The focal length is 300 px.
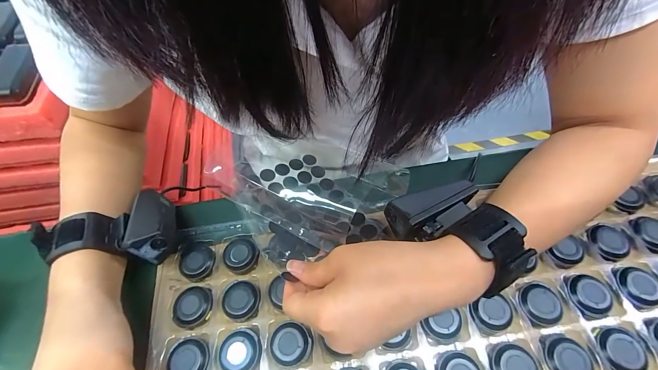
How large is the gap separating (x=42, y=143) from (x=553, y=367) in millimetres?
597

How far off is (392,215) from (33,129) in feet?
1.47

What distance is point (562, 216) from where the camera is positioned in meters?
0.20

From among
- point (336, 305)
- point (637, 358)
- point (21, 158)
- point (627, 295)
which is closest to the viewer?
point (336, 305)

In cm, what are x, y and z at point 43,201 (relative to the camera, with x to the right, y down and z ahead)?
(-53.1, 3.1, 55.6)

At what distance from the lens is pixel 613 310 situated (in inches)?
8.53

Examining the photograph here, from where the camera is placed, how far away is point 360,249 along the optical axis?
187 millimetres

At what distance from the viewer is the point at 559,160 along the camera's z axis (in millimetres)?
220

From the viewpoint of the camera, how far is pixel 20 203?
1.802 ft

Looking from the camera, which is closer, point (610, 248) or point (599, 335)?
point (599, 335)

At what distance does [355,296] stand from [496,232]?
0.09 meters

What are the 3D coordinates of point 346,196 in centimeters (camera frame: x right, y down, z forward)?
(1.6, 1.1, 26.8)

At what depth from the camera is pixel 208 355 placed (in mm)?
214

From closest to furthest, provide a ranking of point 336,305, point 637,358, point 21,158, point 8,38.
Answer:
1. point 336,305
2. point 637,358
3. point 8,38
4. point 21,158

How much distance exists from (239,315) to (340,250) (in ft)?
0.33

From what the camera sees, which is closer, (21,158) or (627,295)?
(627,295)

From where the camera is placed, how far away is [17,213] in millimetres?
582

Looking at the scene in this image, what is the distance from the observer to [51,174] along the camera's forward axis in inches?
19.42

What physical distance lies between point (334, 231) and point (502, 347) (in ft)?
0.47

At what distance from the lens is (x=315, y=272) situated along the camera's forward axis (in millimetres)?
204

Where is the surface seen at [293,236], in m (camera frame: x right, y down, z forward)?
(-0.029, 0.042, 0.243)

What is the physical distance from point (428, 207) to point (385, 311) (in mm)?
83
